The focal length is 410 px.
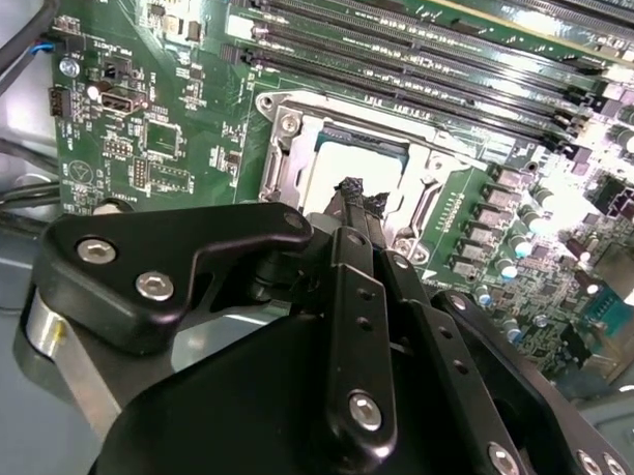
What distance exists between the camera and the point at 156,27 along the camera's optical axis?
0.561 feet

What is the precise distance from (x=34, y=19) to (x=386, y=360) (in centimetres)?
17.7

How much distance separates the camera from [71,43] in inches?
6.91

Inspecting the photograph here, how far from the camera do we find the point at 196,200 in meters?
0.21

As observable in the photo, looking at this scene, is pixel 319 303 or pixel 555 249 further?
pixel 555 249

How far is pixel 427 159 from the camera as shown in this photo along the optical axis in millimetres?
186

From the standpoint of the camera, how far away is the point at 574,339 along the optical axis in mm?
227

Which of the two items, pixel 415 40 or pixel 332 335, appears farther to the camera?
pixel 415 40

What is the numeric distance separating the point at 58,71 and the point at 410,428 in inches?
7.99

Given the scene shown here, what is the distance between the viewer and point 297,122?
181mm

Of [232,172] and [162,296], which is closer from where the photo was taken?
[162,296]

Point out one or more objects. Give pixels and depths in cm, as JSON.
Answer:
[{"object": "cpu", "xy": [343, 164], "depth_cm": 18.7}]

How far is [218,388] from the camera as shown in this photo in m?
0.06

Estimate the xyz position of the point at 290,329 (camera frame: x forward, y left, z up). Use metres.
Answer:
(0.082, 0.005, -0.018)

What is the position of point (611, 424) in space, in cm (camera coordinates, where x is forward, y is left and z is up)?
(18.7, -13.7, -8.7)

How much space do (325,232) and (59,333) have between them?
2.92 inches

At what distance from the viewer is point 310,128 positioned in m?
0.18

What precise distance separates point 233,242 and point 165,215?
1.6cm
